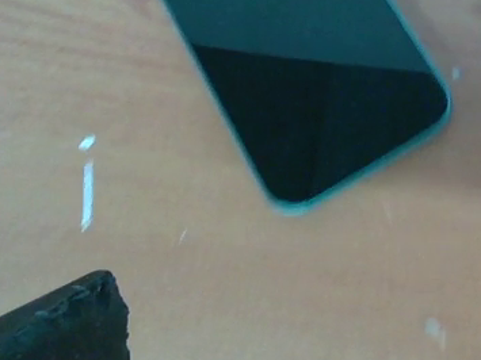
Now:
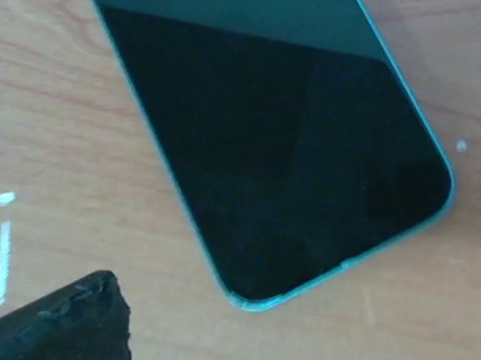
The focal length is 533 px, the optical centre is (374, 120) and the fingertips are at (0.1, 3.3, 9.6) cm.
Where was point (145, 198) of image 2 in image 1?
[201, 134]
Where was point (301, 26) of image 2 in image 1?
out of view
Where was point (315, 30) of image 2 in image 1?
out of view
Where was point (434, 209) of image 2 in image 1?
[436, 117]
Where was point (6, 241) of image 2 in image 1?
[89, 177]
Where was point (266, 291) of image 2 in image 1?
[302, 196]
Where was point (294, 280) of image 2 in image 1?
[324, 185]
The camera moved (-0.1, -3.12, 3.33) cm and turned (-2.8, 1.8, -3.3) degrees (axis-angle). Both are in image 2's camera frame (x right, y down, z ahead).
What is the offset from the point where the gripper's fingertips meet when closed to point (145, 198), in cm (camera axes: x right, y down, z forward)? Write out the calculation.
Same point in image 1: (201, 134)
Lens distortion: small
Without the rotation = (201, 134) rotated by (2.8, -1.8, 3.3) degrees = (182, 97)
Disparity in y = 97 − 198 = -101 px
Pixels from centre = 97 − 120 = -23 px
Depth = (focal length × move down − pixels from centre × move ahead) ÷ disparity = (533 × (-3.12) − (-23) × 3.33) ÷ (-101) = (-1662.96 − (-76.59)) ÷ (-101) = -1586.37 ÷ (-101) = 15.7 cm
Right of the camera = (x − centre x) × depth ÷ focal length = (145 − 374) × 15.7 ÷ 533 = -6.7 cm
Down from the camera = (y − centre y) × depth ÷ focal length = (198 − 120) × 15.7 ÷ 533 = 2.3 cm
From the fingertips = (right, down, depth) − fingertips = (-6.7, 2.3, 15.7) − (0.1, 3.3, 9.6) = (-6.8, -1.0, 6.1) cm
Between the fingers? no
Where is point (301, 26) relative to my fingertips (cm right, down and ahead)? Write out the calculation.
Same point in image 1: out of view, so can't triangulate
Estimated depth ≈ 15.6 cm
Right of the camera = (x − centre x) × depth ÷ focal length = (301 − 374) × 15.6 ÷ 533 = -2.1 cm
Down from the camera = (y − centre y) × depth ÷ focal length = (26 − 120) × 15.6 ÷ 533 = -2.8 cm
From the fingertips = (right, down, depth) − fingertips = (-2.1, -2.8, 15.6) − (0.1, 3.3, 9.6) = (-2.2, -6.1, 6.0) cm
Between the fingers? no
